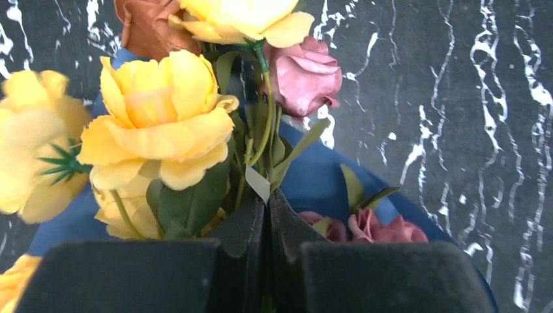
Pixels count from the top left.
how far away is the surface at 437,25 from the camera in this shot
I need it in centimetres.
The camera is 22.1 centimetres from the surface at 437,25.
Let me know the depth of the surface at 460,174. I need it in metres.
0.238 metres or so.
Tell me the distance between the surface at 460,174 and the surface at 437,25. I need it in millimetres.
124 millimetres or so.
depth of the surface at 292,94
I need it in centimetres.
Maybe 13.3 centimetres.
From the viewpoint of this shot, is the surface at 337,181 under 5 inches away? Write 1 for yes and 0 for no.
0
